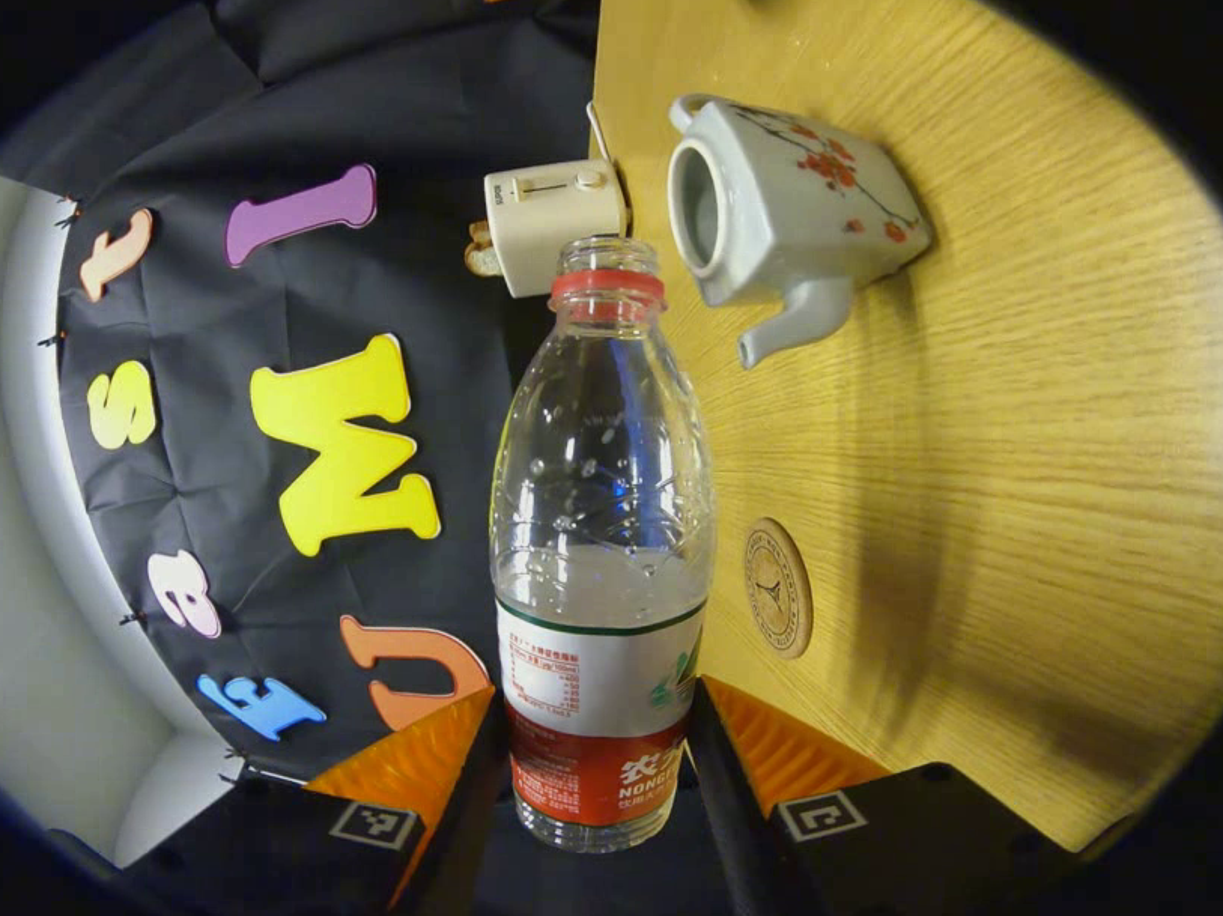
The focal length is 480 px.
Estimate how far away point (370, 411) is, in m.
0.607
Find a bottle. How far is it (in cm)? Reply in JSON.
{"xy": [600, 477], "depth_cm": 9.8}
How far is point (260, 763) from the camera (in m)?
0.750
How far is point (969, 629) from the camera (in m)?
0.116
